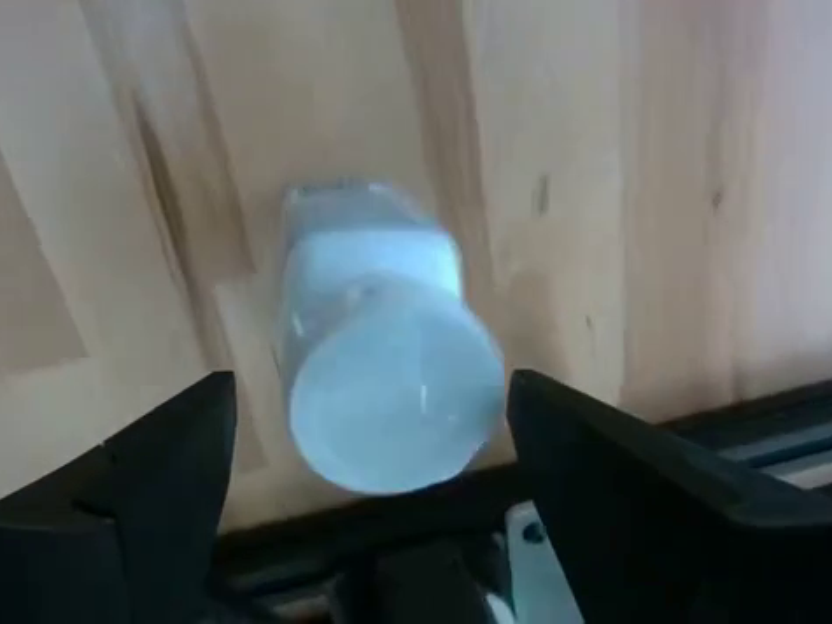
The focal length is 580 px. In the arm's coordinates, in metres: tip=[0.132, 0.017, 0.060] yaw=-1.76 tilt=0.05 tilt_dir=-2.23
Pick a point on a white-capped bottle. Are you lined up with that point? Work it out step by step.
White-capped bottle: pixel (387, 388)
Spot straight below the gripper: (388, 408)
Error right in the picture ≈ -0.002 m
Error up in the picture ≈ 0.012 m
Picture right, in the arm's axes = (cos(yaw), sin(yaw)) = (cos(-1.76), sin(-1.76)) = (-0.188, -0.982)
Picture up, in the arm's axes = (-sin(yaw), cos(yaw)) = (0.982, -0.188)
Move = error right · picture right + error up · picture up = -0.002 · (-0.188, -0.982) + 0.012 · (0.982, -0.188) = (0.012, 0.000) m
Target = tip + move = (0.132, 0.017) + (0.012, 0.000) = (0.144, 0.017) m
Length of the move = √(0.012² + 0.000²) = 0.012 m
Lined up (within 0.02 m)? 0.012 < 0.02, so yes
